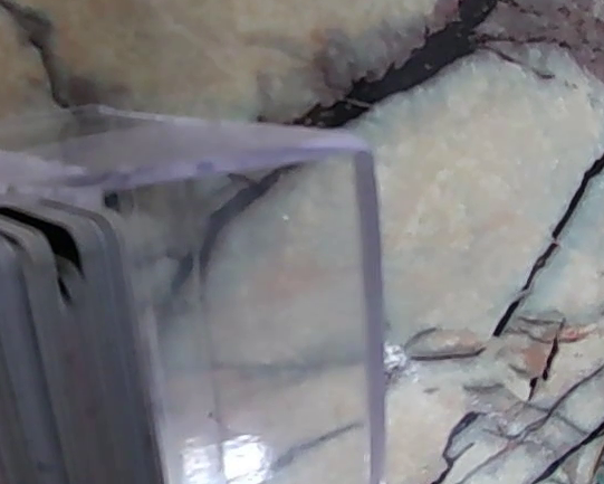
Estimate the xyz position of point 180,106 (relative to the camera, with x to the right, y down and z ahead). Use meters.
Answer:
(-0.024, -0.026, 0.145)

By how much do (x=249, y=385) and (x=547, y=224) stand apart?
8.7 centimetres

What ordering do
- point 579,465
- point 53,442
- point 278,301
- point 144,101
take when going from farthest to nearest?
1. point 579,465
2. point 278,301
3. point 144,101
4. point 53,442

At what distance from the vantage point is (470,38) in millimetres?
166

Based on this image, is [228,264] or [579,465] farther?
[579,465]

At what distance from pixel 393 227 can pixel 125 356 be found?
9.7 cm

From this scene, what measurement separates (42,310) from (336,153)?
3.51 inches

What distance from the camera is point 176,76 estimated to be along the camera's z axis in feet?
0.469

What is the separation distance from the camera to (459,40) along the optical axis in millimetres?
165

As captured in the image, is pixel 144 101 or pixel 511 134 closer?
pixel 144 101

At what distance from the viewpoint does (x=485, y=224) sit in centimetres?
18.0

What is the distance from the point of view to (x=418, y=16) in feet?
0.524

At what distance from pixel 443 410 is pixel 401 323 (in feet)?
0.102

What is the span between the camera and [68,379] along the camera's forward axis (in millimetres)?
80

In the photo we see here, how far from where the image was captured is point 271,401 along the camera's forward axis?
16.8 centimetres

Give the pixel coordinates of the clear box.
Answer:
(290, 301)

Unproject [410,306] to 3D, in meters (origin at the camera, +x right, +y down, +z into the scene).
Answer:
(0.026, 0.016, 0.177)

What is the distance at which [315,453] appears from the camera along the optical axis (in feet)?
0.581
